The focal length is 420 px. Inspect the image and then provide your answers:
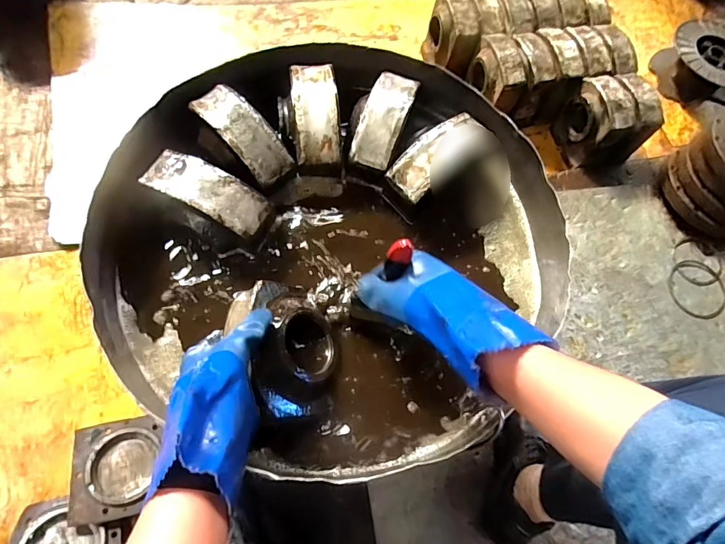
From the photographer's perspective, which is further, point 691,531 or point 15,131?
point 15,131

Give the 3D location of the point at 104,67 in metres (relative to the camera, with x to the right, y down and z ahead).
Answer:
(-0.695, -0.549, 1.143)

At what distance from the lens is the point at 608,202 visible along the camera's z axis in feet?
3.340

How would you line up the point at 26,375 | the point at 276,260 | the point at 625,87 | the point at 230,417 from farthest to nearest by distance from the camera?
1. the point at 625,87
2. the point at 26,375
3. the point at 276,260
4. the point at 230,417

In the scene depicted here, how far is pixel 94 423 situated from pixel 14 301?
32.4cm

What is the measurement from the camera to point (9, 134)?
1.042m

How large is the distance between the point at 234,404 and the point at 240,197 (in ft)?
0.875

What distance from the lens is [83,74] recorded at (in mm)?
1117

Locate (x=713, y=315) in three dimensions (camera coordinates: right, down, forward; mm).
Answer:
(805, 100, 976)

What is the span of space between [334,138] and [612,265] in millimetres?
756

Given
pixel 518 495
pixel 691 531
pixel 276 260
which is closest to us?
pixel 691 531

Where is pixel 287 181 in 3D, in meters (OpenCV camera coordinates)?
(-0.106, -0.128, 0.603)

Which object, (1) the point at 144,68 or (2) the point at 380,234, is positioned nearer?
(2) the point at 380,234

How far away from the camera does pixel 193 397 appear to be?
334 mm

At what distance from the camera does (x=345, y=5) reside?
1276mm

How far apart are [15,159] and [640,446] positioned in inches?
51.27

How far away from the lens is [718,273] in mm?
990

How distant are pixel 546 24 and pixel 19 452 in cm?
150.4

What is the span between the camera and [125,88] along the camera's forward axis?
114.0cm

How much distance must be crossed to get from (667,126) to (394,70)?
98.9 cm

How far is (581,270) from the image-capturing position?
0.976 m

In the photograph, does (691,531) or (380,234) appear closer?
(691,531)

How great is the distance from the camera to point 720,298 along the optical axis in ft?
3.228
